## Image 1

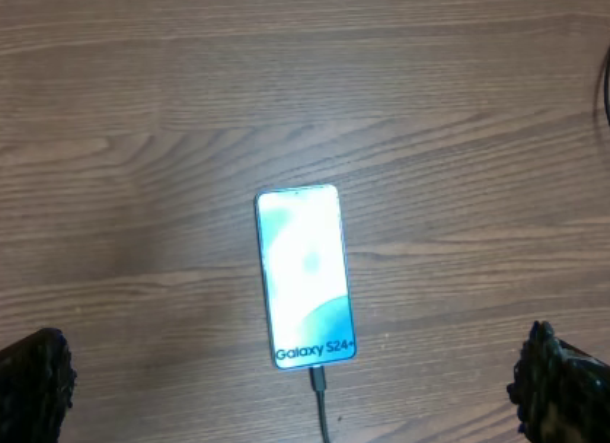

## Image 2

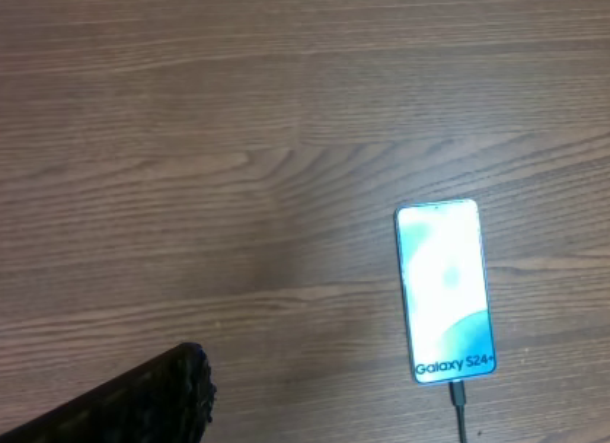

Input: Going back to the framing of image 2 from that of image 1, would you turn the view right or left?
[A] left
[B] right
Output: [A] left
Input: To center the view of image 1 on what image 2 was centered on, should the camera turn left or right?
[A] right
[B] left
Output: [B] left
